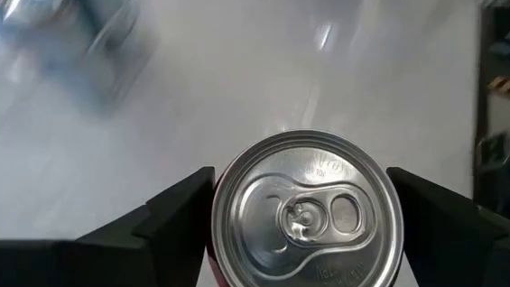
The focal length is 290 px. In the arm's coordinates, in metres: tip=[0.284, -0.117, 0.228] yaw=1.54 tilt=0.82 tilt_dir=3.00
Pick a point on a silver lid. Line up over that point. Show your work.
Silver lid: at (306, 212)
Spot straight below the gripper: (306, 182)
Offset right in the image ≈ -0.004 m
Offset up in the image ≈ -0.014 m
Image right, in the arm's axes = (cos(yaw), sin(yaw)) = (cos(1.54), sin(1.54)) = (0.031, 1.000)
Image up, in the arm's axes = (-sin(yaw), cos(yaw)) = (-1.000, 0.031)
Move = offset right × image right + offset up × image up = -0.004 × (0.031, 1.000) + (-0.014) × (-1.000, 0.031) = (0.014, -0.004) m
Goal = tip + move = (0.284, -0.117) + (0.014, -0.004) = (0.298, -0.121) m
Distance to move = √(0.014² + (-0.004)²) = 0.015 m
Lined up before moving (within 0.02 m)? 0.015 < 0.02, so yes
